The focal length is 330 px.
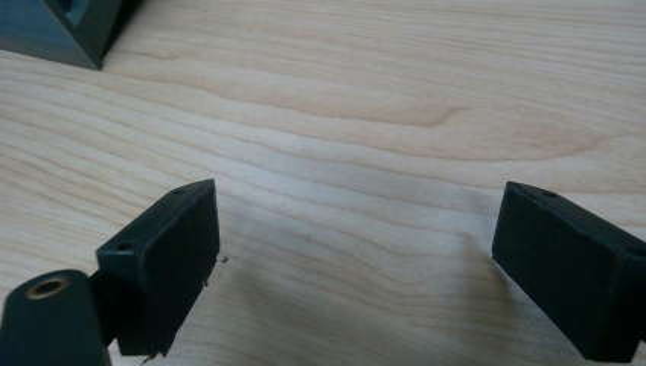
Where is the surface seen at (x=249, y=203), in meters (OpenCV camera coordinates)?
(-0.027, 0.008, 0.121)

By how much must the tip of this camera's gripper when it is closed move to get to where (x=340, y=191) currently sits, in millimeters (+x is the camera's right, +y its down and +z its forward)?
(-2, -3, 9)

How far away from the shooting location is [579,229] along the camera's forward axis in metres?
0.065

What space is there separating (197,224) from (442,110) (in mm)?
105

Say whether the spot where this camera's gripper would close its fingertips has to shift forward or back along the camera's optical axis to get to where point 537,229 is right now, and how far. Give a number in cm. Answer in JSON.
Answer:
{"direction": "back", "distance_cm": 3.7}

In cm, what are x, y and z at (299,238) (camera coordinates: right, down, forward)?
(-0.8, 1.9, 11.3)

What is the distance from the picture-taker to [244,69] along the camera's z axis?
0.512 feet

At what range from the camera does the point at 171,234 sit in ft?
0.224

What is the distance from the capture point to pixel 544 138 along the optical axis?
126 millimetres

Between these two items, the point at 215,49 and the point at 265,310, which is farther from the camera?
the point at 215,49

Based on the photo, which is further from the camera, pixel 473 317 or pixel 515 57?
pixel 515 57

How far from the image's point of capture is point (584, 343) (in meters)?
0.065

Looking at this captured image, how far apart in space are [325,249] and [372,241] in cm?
1.6

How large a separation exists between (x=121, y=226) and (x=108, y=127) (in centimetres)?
5.1

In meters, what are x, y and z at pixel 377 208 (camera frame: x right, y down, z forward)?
(0.019, 0.009, 0.117)

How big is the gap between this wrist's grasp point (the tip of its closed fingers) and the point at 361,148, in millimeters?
27

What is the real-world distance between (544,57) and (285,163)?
0.125m

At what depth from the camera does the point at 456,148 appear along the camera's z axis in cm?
12.6

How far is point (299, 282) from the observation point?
0.106 m

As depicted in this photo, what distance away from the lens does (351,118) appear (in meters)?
0.137

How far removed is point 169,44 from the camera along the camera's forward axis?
169 millimetres

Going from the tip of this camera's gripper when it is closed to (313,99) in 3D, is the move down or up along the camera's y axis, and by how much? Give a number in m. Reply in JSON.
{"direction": "up", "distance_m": 0.042}

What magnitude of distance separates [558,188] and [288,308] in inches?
3.99

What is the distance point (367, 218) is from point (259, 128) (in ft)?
0.194

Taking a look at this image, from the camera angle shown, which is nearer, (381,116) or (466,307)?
(466,307)
